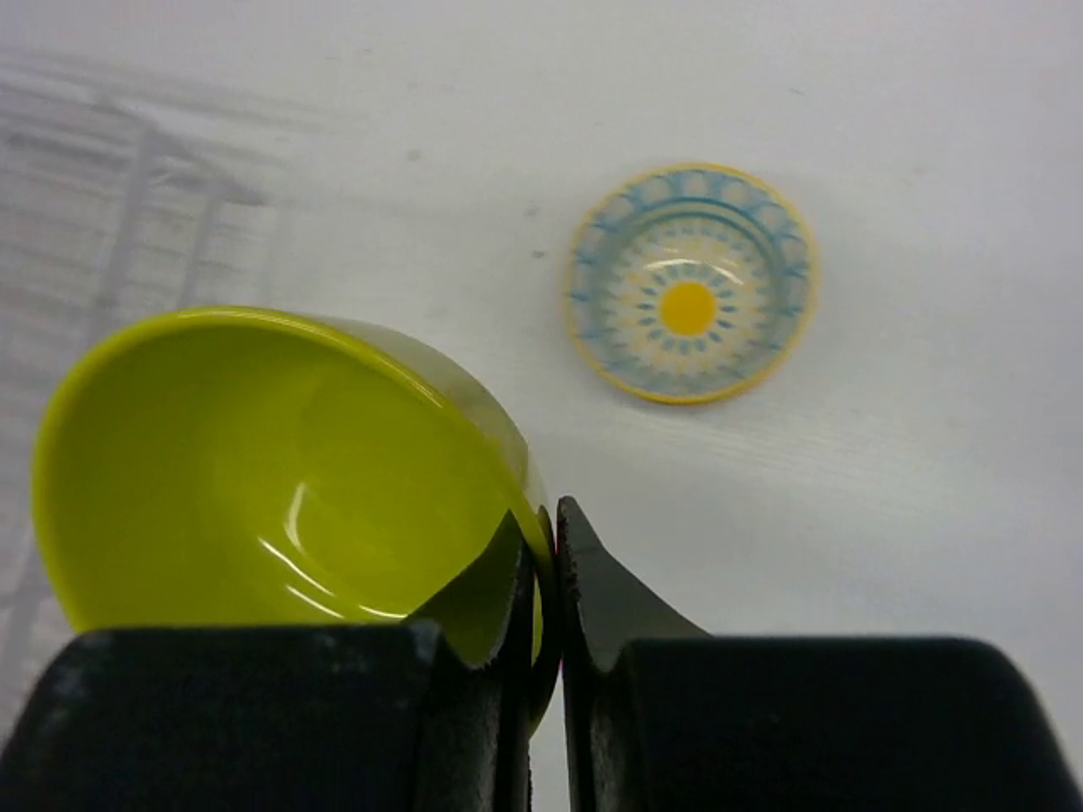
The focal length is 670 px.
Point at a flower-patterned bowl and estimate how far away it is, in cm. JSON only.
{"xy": [689, 295], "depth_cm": 36.7}
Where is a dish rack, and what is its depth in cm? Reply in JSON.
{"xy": [132, 219], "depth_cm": 46.6}
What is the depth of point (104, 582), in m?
0.143
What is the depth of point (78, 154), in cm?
47.6
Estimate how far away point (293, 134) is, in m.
0.444
